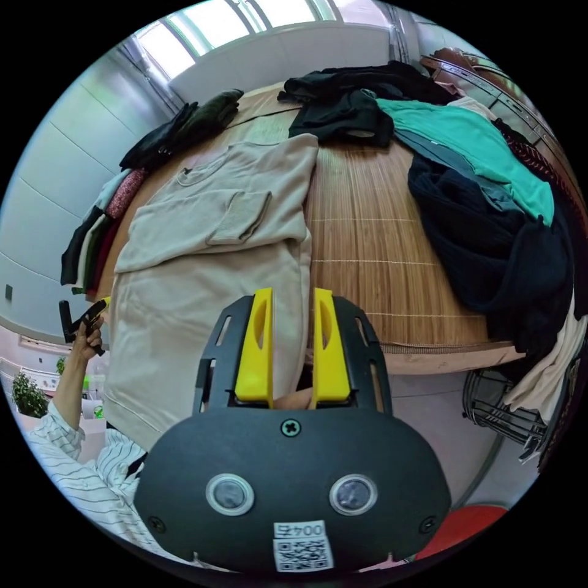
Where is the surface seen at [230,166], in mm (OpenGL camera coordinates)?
(-161, 327, -331)

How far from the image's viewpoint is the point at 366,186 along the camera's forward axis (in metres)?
0.250

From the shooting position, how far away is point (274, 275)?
23.4 cm

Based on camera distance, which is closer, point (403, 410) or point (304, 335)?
point (304, 335)

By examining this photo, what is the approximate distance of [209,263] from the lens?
26.8cm

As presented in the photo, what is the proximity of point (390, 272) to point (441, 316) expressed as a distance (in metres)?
0.091

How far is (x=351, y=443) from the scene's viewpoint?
4.0 centimetres

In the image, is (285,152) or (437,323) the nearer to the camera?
(437,323)

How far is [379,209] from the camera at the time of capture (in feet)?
0.765

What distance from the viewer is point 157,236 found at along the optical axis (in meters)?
0.324

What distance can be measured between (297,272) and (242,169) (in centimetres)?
30.0

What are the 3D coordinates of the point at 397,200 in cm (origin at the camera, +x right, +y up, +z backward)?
(17.0, 16.3, -22.8)

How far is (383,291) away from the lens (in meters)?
0.202

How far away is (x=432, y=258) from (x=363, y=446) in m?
0.252

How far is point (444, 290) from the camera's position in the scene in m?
0.177

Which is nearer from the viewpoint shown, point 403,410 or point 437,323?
point 437,323

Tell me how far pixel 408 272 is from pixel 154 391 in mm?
486

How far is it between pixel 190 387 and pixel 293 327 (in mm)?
198

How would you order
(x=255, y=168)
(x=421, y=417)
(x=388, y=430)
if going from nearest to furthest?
(x=388, y=430) < (x=255, y=168) < (x=421, y=417)

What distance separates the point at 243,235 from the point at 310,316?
155 mm

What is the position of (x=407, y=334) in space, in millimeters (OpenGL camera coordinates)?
(137, -44, -181)

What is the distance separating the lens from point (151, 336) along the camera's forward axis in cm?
26.8

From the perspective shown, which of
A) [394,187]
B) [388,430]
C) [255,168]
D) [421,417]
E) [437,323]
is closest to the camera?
[388,430]
